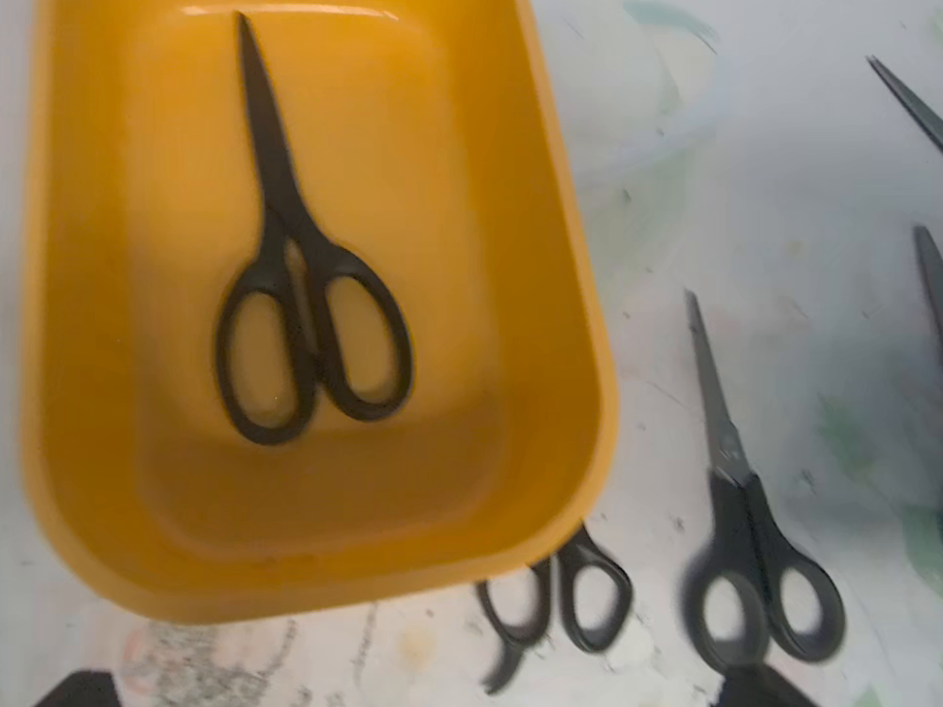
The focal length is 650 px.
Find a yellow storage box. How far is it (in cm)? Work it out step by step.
Position in the image: (69, 289)
Edge pixels: (23, 233), (583, 233)
Size in pixels = 583 − 23 = 560 px
Actual size ≈ 16.3 cm
Depth = focal length × actual size ÷ size in pixels = 650 × 16.3 ÷ 560 = 18.9 cm
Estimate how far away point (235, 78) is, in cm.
27.4
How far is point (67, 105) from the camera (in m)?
0.20
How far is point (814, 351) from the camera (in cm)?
28.8
